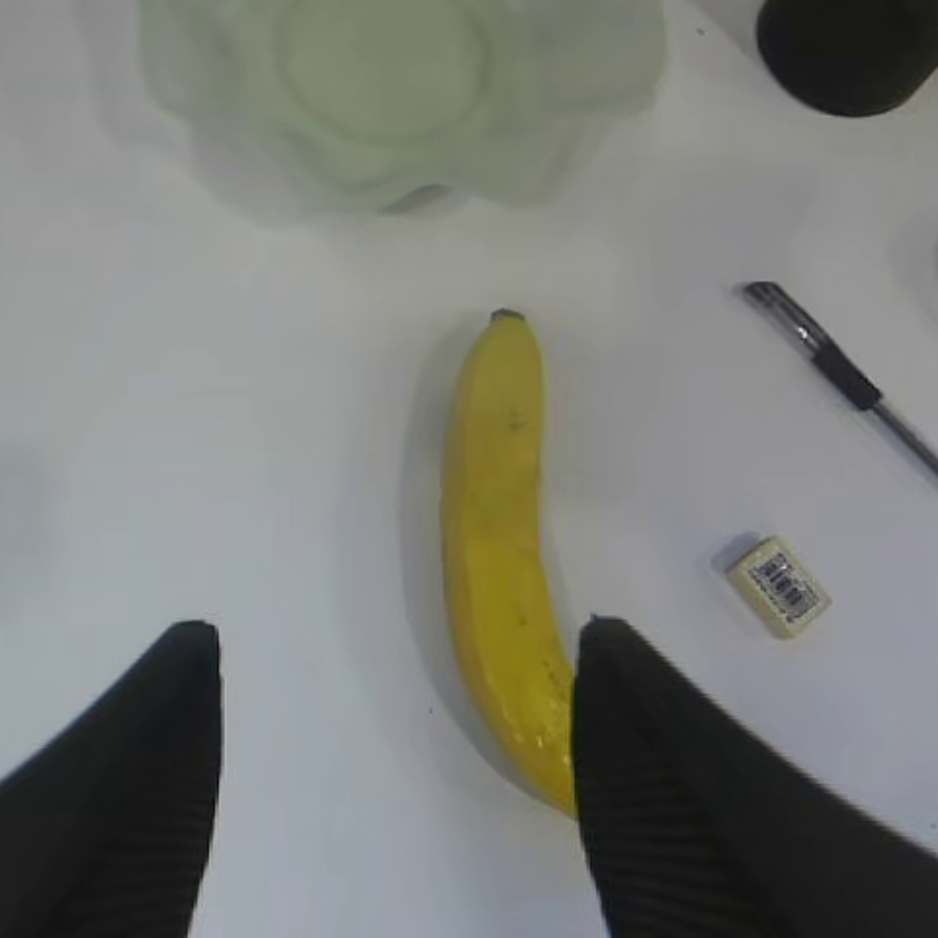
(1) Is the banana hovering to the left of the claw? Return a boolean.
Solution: false
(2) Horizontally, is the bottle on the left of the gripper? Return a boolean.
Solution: false
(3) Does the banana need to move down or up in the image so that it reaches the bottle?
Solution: up
